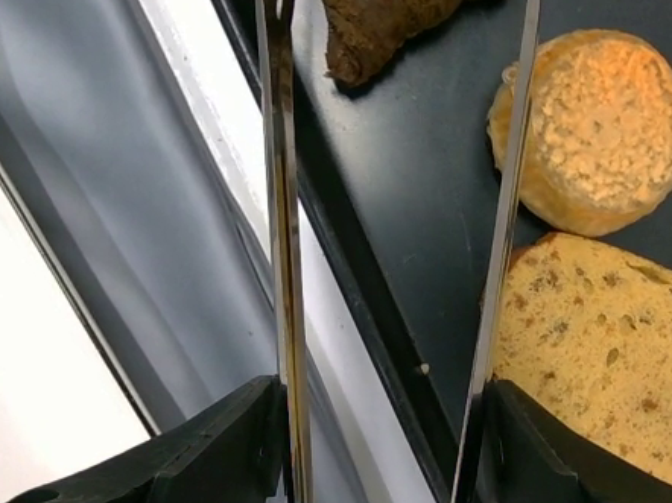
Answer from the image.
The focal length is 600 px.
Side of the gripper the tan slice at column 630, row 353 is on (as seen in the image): right
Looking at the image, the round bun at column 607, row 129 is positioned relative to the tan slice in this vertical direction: up.
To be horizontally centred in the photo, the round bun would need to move left.
